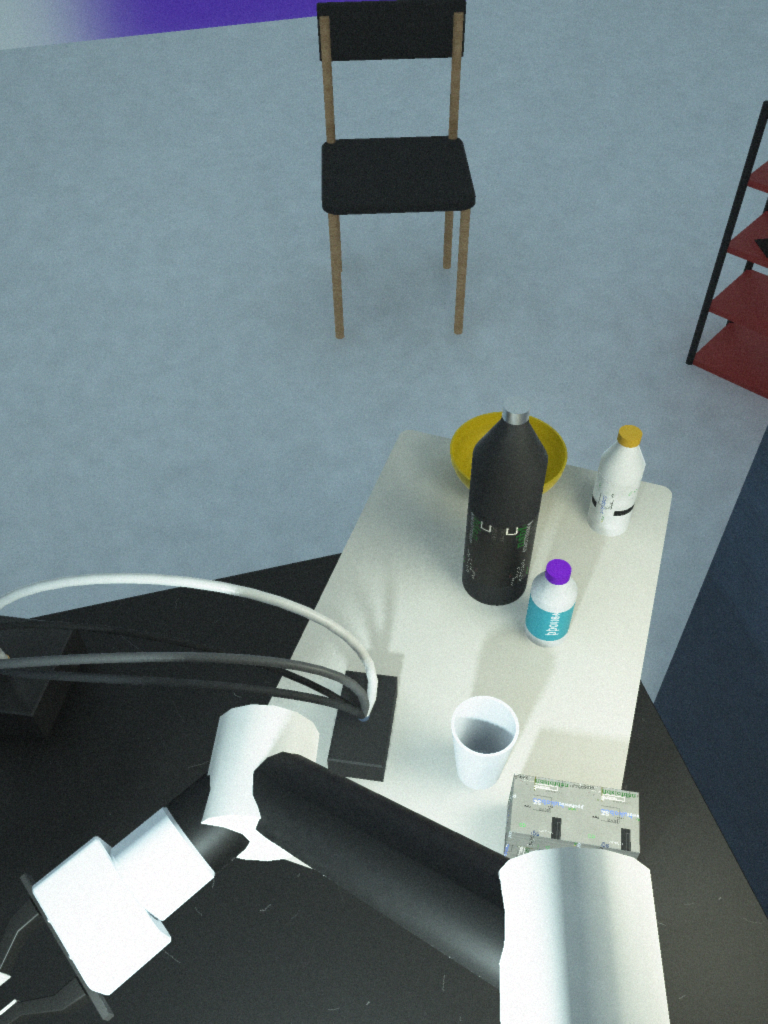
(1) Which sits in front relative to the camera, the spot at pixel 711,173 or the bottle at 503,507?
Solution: The bottle at 503,507 is the nearer one.
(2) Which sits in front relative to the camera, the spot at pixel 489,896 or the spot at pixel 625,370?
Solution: The spot at pixel 489,896 is the nearer one.
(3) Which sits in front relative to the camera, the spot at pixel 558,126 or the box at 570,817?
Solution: The box at 570,817 is the nearer one.
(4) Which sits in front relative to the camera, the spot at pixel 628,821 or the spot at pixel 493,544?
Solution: The spot at pixel 628,821 is the nearer one.
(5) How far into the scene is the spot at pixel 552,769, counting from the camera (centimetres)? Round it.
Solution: It's about 103 cm away.
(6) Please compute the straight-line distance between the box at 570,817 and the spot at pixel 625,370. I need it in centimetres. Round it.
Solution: Around 204 cm, point to point.
